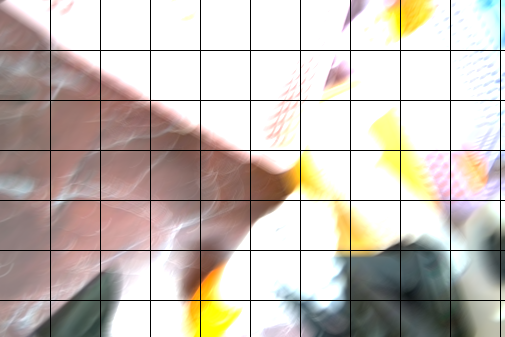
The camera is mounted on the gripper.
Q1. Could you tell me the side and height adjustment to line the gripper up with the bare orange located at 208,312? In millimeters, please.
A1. 17 left, then 112 down

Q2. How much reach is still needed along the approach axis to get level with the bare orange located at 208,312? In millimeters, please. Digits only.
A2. 48

